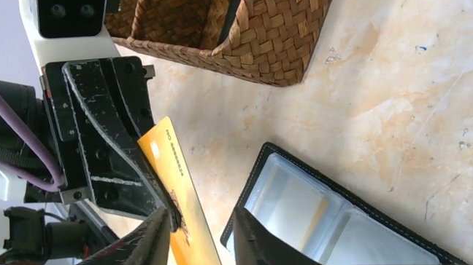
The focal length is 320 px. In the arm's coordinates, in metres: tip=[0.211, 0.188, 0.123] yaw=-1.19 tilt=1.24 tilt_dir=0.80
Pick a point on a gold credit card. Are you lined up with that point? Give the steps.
Gold credit card: at (192, 244)
Where the gripper would land if it went straight down: (320, 216)
Error right in the image ≈ -0.023 m
Error up in the image ≈ -0.017 m
Image right, in the arm's axes = (cos(yaw), sin(yaw)) = (cos(-1.19), sin(-1.19)) = (0.372, -0.928)
Image up, in the arm's axes = (-sin(yaw), cos(yaw)) = (0.928, 0.372)
Move = error right · image right + error up · image up = -0.023 · (0.372, -0.928) + (-0.017) · (0.928, 0.372) = (-0.024, 0.015) m
New position = tip + move = (0.211, 0.188) + (-0.024, 0.015) = (0.187, 0.203) m
Length of the move = √((-0.024)² + 0.015²) = 0.028 m
Lined up (within 0.02 m)? 0.028 ≥ 0.02, so no
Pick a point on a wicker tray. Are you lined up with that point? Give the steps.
Wicker tray: at (263, 53)
Where the gripper would land if it went straight down: (320, 216)
Error right in the image ≈ -0.009 m
Error up in the image ≈ 0.108 m
Image right, in the arm's axes = (cos(yaw), sin(yaw)) = (cos(-1.19), sin(-1.19)) = (0.372, -0.928)
Image up, in the arm's axes = (-sin(yaw), cos(yaw)) = (0.928, 0.372)
Move = error right · image right + error up · image up = -0.009 · (0.372, -0.928) + 0.108 · (0.928, 0.372) = (0.097, 0.049) m
New position = tip + move = (0.211, 0.188) + (0.097, 0.049) = (0.308, 0.237) m
Length of the move = √(0.097² + 0.049²) = 0.109 m
Lined up (within 0.02 m)? 0.109 ≥ 0.02, so no
